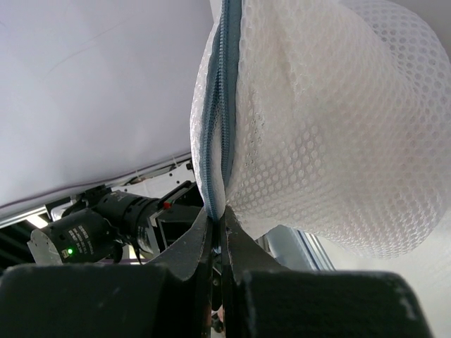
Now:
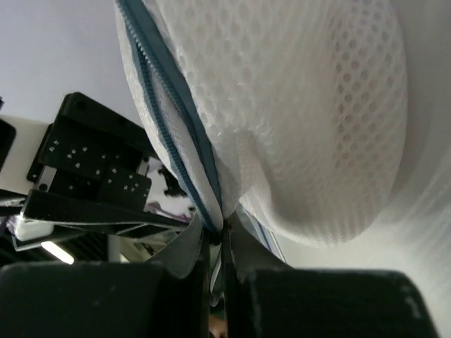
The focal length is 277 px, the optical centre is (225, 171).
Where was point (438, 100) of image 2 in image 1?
out of view
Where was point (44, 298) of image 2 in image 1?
on the gripper
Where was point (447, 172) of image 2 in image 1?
out of view
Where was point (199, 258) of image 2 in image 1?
on the gripper
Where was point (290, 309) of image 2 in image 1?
on the gripper
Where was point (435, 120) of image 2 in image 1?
out of view
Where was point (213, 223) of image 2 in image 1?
on the gripper
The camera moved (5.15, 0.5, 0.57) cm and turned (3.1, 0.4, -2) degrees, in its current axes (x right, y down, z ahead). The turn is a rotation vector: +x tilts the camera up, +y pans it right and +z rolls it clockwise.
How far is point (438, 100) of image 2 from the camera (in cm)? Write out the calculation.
Match in image 1: out of view, so can't triangulate
Depth: about 7.9 cm
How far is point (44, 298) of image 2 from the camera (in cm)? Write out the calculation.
Match in image 1: it moves with the camera, so can't triangulate
Depth: about 3.1 cm
